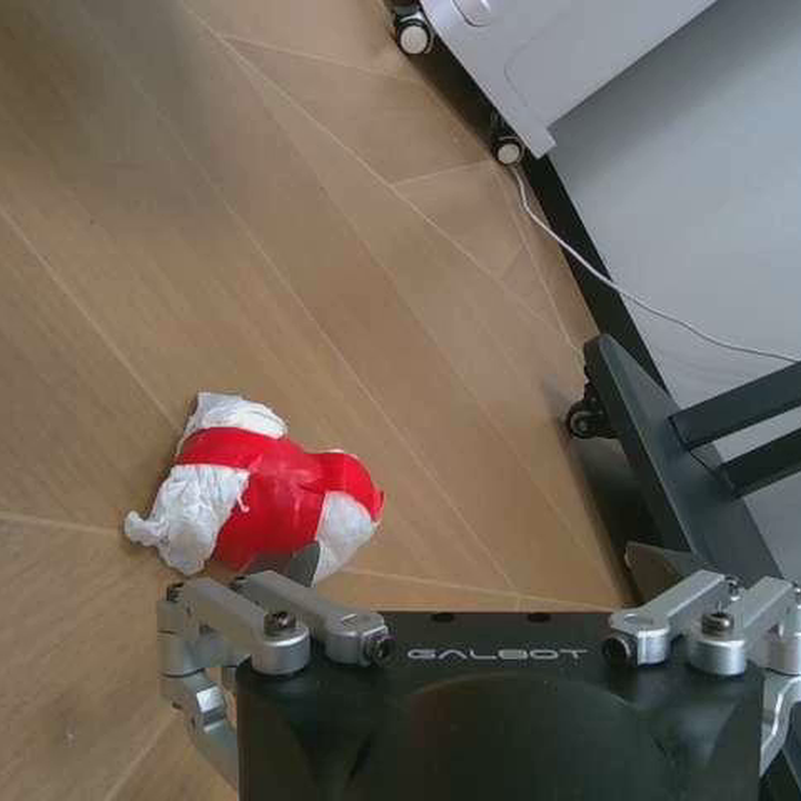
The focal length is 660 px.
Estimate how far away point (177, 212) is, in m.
0.342
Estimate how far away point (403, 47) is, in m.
0.974
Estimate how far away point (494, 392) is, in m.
0.590
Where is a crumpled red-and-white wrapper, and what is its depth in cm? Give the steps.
Location: (257, 496)
Edges: (171, 461), (348, 559)
Span in the image = sqrt((348 - 171)^2 + (559 - 461)^2) = 202 px
Physical span ≈ 7.4 cm
Distance from the camera = focal length * physical span / span in the image = 660 * 7.4 / 202 = 24.2 cm
